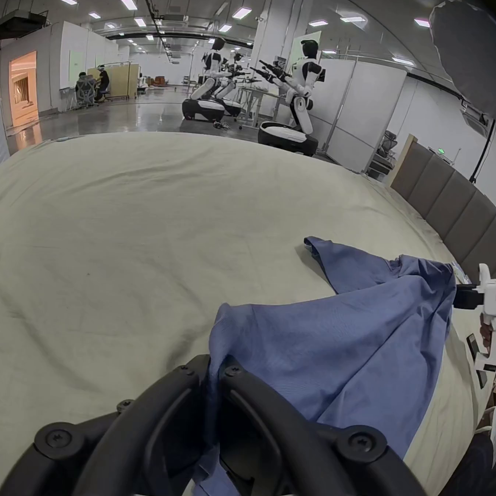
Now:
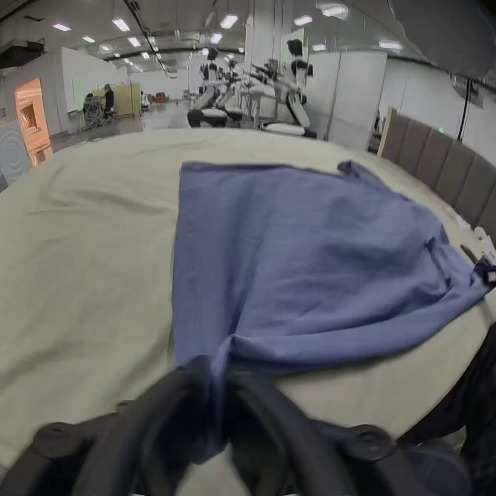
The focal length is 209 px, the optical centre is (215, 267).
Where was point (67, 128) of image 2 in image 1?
[57, 105]
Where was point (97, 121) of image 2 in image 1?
[88, 101]
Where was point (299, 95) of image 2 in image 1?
[306, 100]
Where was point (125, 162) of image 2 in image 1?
[62, 206]
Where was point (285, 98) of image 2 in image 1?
[290, 100]
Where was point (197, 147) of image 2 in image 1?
[169, 178]
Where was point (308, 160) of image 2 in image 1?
[321, 213]
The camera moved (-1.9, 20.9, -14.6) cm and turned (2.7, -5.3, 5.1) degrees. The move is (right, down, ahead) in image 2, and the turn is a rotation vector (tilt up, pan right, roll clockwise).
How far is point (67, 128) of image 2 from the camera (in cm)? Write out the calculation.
In image 1: (57, 105)
Lens distortion: too large to triangulate
Depth by eye ~ 450.6 cm
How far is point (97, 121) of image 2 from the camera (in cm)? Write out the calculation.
In image 1: (88, 101)
Lens distortion: too large to triangulate
Depth by eye ~ 453.0 cm
